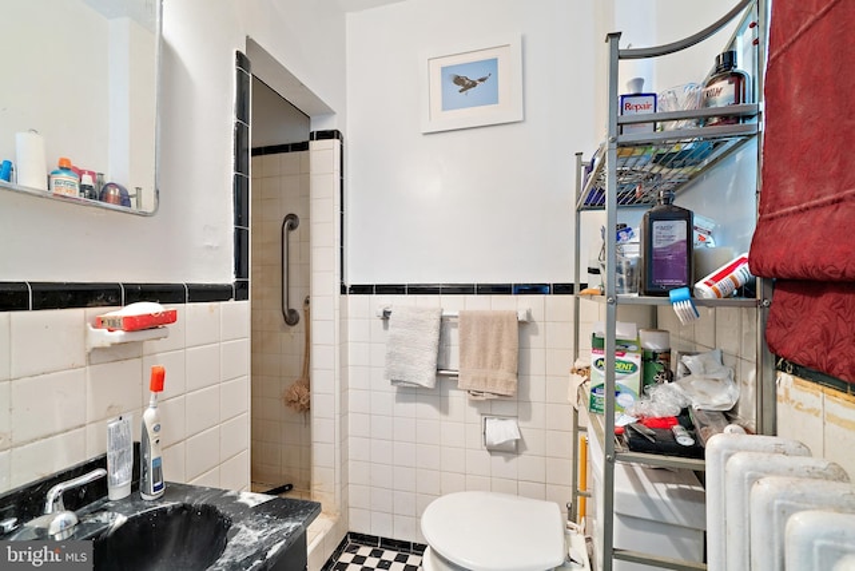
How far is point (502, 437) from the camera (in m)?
1.633
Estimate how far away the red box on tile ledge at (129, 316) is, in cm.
78.7
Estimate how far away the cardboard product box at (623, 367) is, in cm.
90.1
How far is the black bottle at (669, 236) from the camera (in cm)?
77.6
